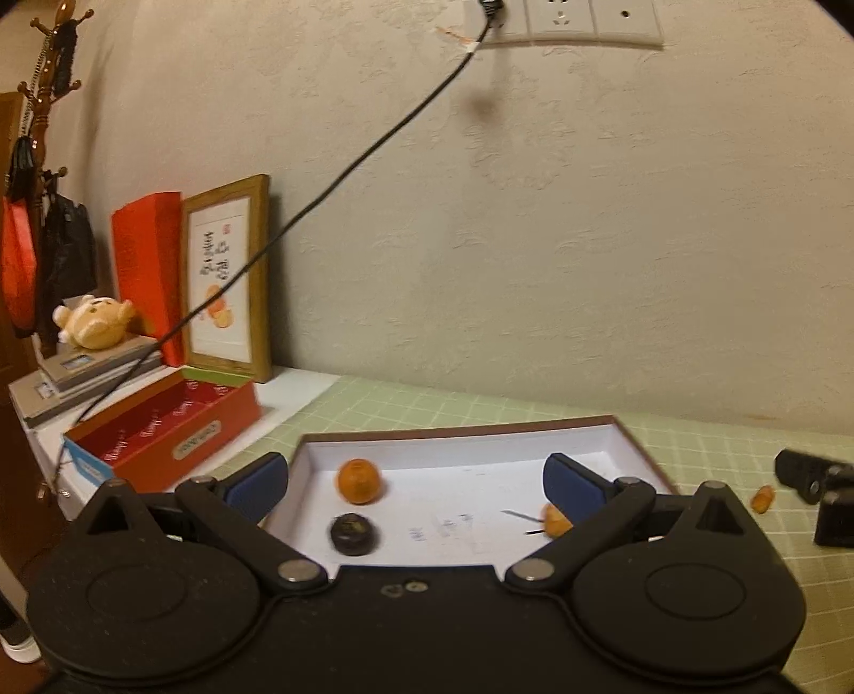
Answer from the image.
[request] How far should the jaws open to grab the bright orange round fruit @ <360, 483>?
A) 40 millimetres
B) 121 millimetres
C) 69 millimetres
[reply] A
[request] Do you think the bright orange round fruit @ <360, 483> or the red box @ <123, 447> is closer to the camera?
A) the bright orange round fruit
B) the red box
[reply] A
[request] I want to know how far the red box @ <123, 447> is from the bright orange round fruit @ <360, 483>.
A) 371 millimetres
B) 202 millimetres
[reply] A
